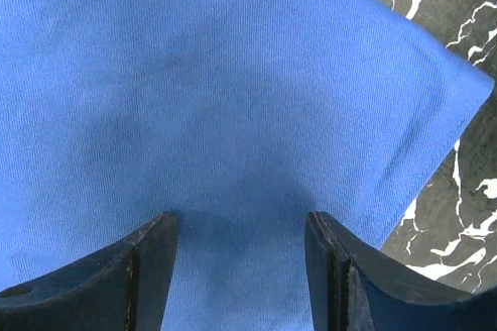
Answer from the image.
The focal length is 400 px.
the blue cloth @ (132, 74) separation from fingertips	63mm
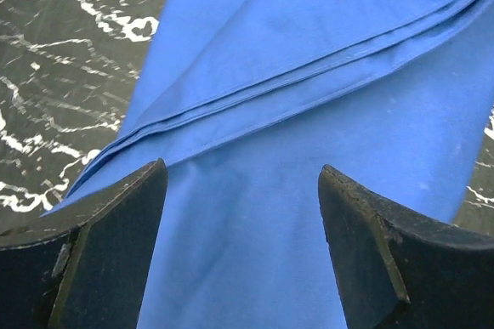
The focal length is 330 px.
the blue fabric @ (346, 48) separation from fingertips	161mm
